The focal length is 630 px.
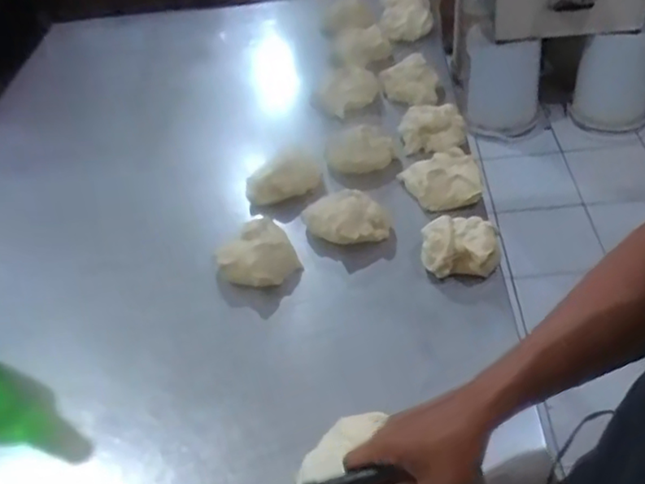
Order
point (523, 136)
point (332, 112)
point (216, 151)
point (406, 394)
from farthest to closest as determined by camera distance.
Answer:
point (523, 136) > point (216, 151) > point (332, 112) > point (406, 394)

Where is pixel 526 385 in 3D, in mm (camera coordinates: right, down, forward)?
(163, 114, 492)

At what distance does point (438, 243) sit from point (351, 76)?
502 mm

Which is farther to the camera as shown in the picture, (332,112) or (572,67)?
(572,67)

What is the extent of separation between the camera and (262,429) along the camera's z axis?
0.690 meters

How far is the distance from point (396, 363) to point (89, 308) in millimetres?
566

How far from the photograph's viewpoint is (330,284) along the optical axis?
0.835 m

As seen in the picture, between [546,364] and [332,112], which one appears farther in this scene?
[332,112]

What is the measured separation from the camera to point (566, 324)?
49.6cm

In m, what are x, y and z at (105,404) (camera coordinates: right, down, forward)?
(-0.260, 0.196, 0.784)

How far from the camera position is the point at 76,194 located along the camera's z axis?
1.226 m

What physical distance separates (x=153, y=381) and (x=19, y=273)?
2.147 ft

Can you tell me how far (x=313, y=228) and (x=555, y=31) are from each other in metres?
1.861

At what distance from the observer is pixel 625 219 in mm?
2112

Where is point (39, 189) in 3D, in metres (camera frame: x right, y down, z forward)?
(-0.523, -0.098, 1.215)

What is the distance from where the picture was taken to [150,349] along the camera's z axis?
828 millimetres

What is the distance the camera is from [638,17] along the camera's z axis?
2079 millimetres

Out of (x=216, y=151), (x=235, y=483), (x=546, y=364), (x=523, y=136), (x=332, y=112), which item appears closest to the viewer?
(x=546, y=364)

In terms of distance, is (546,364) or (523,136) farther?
(523,136)

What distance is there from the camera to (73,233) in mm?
1274

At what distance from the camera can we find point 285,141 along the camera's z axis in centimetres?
154.6

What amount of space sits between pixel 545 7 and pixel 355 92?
136.4cm

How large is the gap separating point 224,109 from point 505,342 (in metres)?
0.806
